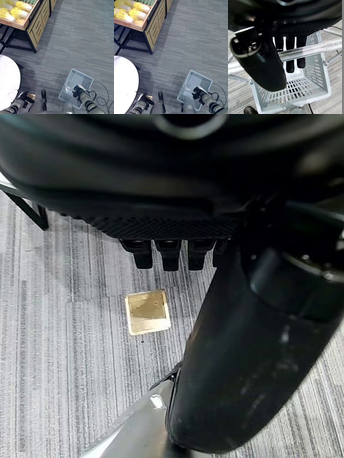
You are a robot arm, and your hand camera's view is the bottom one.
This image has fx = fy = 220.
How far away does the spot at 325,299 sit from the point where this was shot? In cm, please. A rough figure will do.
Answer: About 4 centimeters.
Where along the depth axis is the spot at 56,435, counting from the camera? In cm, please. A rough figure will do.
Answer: Depth: 54 centimeters.
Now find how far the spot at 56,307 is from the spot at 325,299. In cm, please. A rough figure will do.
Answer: Somewhere around 69 centimeters.
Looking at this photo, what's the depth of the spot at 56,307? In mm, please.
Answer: Close to 632 millimeters.
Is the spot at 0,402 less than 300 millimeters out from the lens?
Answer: no
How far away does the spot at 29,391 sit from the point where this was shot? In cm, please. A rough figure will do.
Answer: The spot at 29,391 sits about 57 centimeters away.
